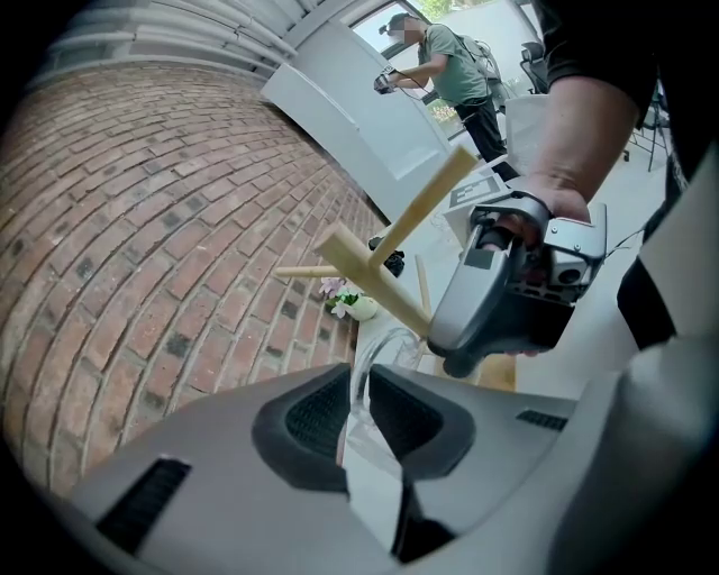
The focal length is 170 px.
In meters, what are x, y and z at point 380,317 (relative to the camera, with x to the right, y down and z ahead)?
(0.061, 0.104, 0.514)

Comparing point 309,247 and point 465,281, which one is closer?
point 465,281

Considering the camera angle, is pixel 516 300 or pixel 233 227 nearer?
pixel 516 300

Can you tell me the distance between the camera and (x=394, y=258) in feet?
1.792

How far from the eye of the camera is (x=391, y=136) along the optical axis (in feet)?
5.592

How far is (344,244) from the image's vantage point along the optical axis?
0.087 meters

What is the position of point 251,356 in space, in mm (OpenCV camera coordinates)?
(-215, 144, 286)

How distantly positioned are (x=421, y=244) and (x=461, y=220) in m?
0.475

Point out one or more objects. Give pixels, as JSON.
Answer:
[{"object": "clear glass cup", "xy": [388, 343]}, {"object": "brick wall", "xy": [170, 226]}]

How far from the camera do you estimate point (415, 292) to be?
0.497m

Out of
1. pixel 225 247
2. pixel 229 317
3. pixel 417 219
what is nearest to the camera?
pixel 417 219

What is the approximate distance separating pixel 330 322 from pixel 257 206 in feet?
1.402

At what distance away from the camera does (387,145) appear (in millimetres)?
1781

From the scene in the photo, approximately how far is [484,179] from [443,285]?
0.350 m

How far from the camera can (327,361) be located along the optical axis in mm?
421

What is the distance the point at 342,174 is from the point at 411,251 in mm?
967

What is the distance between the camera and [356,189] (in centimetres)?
123.3

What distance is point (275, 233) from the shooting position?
1.543 feet
